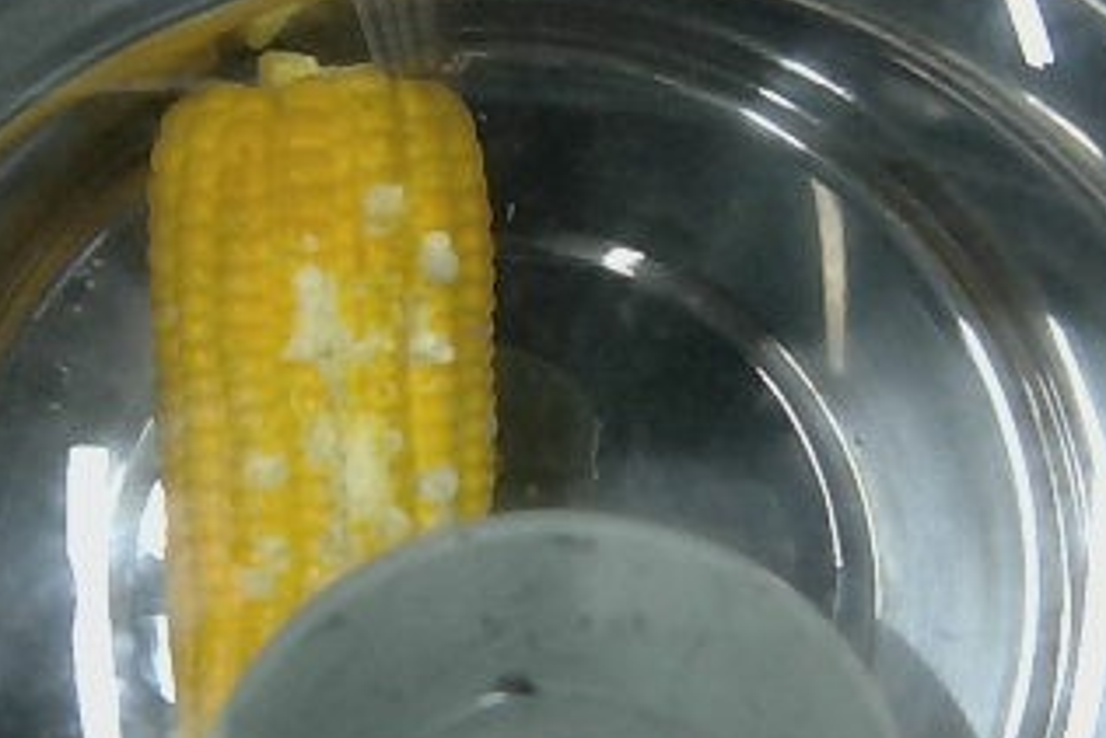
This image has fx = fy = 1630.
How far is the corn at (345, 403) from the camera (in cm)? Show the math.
True size ≈ 4.8 cm
Opposite edges: (159, 403), (491, 403)
Apparent size = 491 − 159 = 332 px
Depth = focal length × true size ÷ apparent size = 1630 × 4.8 ÷ 332 = 23.6 cm
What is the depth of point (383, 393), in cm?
22.4
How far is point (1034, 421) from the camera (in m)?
0.262
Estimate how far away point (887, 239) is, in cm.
26.4
